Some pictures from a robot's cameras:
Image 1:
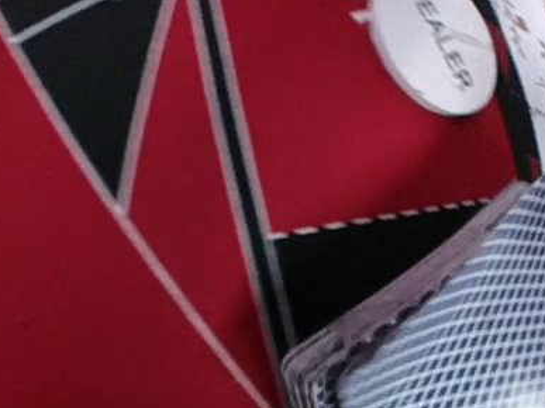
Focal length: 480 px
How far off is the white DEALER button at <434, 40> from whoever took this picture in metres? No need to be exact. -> About 0.12 m.
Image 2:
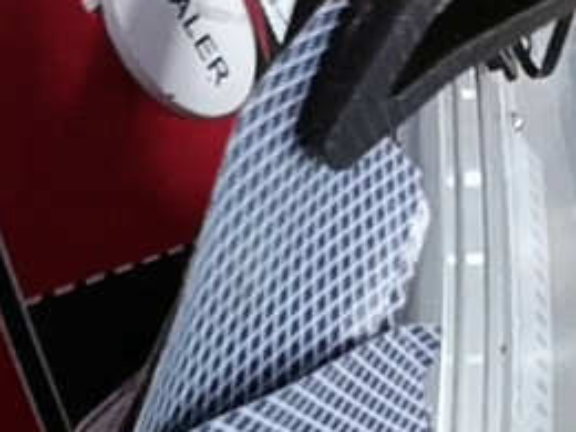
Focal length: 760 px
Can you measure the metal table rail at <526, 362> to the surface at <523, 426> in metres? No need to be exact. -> Around 0.03 m.
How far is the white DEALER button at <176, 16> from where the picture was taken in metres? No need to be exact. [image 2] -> Looks like 0.16 m.
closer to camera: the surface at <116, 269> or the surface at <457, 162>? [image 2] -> The surface at <116, 269> is the nearer one.
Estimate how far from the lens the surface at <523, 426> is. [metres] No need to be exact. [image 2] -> 0.30 m, roughly.
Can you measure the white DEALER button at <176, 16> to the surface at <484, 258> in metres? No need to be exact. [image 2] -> About 0.19 m apart.
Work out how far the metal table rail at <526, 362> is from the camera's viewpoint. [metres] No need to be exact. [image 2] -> Depth: 0.32 m.
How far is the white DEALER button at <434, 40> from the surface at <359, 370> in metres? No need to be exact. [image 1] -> 0.09 m or so.
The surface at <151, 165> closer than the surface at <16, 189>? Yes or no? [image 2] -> no
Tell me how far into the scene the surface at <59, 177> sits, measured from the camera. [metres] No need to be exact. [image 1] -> 0.08 m.
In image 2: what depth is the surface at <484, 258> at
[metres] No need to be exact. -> It's 0.30 m away.
